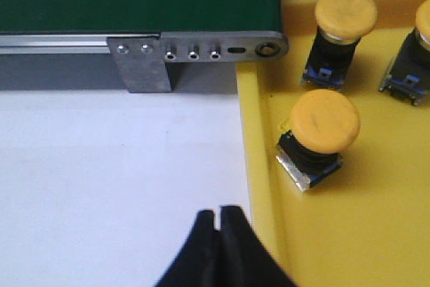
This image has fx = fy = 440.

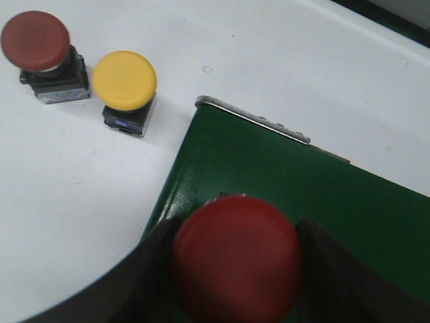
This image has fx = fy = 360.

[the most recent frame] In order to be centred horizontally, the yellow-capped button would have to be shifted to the right.
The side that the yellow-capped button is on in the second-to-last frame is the right.
